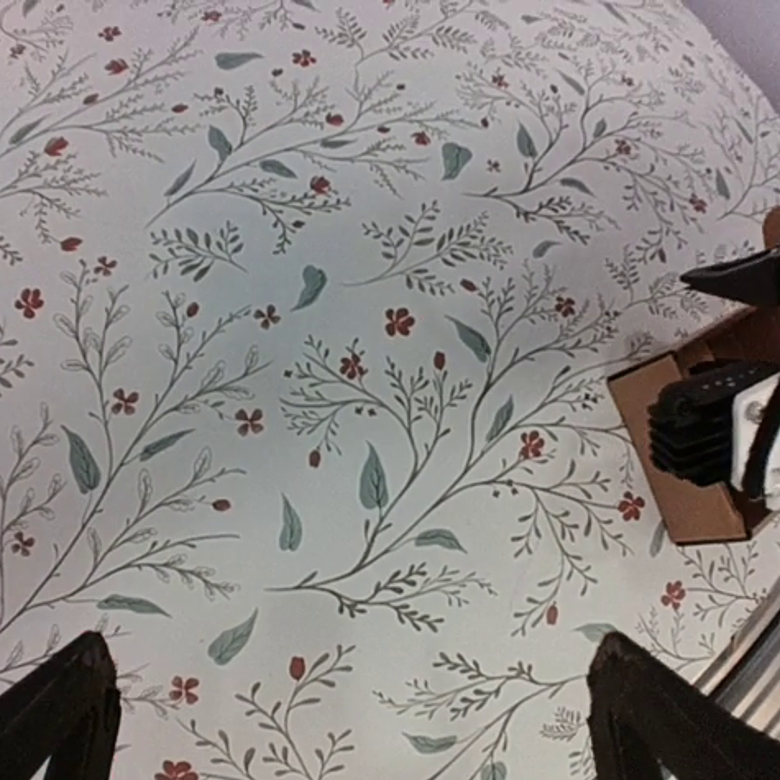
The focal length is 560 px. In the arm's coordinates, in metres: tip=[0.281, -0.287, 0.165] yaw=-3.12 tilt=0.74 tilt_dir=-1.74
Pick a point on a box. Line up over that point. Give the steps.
Box: pixel (700, 516)
Spot straight below the gripper: (293, 597)
Gap right in the image: about 0.210 m
Gap up in the image: about 0.029 m
Image right, in the arm's axes = (cos(yaw), sin(yaw)) = (cos(-3.12), sin(-3.12)) = (-1.000, -0.022)
Image up, in the arm's axes = (-sin(yaw), cos(yaw)) = (0.022, -1.000)
Move = gap right * image right + gap up * image up = 0.210 * (-1.000, -0.022) + 0.029 * (0.022, -1.000) = (-0.209, -0.034) m
Target = tip + move = (0.281, -0.287) + (-0.209, -0.034) = (0.072, -0.321) m
Distance to move = sqrt((-0.209)^2 + (-0.034)^2) = 0.212 m
Lined up already (within 0.02 m)? 0.212 >= 0.02, so no
